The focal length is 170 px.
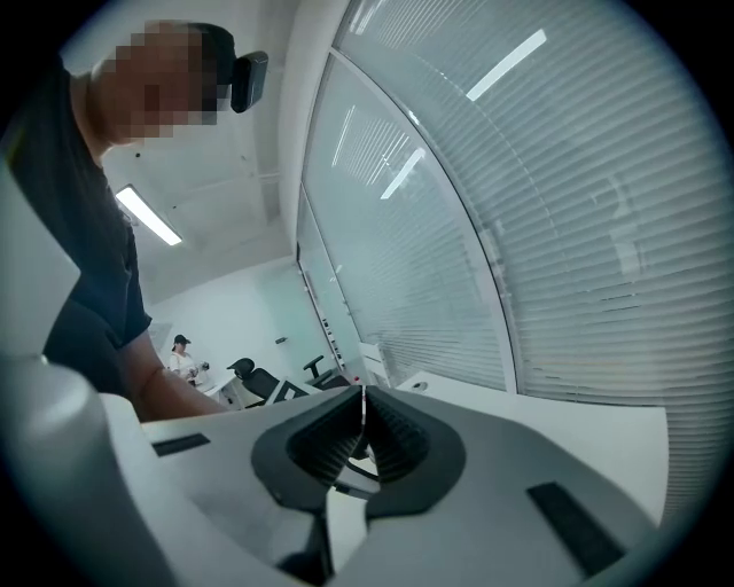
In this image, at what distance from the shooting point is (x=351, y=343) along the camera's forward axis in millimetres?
1519

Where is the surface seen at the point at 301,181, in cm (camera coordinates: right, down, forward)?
(-59.3, -99.5, 133.1)

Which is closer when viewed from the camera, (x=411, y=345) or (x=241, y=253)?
(x=411, y=345)

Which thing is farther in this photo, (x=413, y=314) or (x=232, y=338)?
(x=232, y=338)

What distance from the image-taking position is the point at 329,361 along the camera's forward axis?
115.20 inches

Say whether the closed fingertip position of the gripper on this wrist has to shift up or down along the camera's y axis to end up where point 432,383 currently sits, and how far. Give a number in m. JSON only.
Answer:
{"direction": "down", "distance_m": 0.277}

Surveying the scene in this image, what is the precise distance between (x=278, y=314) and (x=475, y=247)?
300.0cm

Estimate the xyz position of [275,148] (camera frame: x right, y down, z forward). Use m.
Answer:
(-1.226, -1.938, 1.749)

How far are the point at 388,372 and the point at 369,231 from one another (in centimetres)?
80.2

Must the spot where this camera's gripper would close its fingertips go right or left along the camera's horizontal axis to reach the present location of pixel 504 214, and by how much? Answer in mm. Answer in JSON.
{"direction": "right", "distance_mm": 294}

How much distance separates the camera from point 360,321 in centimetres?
116.7

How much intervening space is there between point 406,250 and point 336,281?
0.82 metres

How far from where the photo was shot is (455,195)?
14.04 inches

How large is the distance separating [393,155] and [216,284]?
3.32 metres

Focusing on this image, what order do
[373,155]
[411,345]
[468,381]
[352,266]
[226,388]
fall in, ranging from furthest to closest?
[226,388] → [352,266] → [411,345] → [373,155] → [468,381]

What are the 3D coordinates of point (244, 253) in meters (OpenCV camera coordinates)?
(-2.199, -0.708, 2.687)

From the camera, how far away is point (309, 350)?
111.11 inches

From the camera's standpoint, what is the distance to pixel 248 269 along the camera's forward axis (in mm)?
2672

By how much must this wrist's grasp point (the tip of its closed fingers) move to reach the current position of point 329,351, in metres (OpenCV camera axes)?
(-0.670, 0.983, 2.858)

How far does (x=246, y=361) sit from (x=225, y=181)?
2.30 metres

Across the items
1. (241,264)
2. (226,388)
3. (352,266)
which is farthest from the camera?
(241,264)

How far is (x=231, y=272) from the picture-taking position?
8.358 ft

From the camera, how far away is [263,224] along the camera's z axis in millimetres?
2895

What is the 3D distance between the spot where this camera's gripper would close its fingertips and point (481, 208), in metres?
0.42

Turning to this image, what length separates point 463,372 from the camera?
1.664ft

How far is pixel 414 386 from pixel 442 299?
0.35m

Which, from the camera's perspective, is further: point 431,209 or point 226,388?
point 226,388
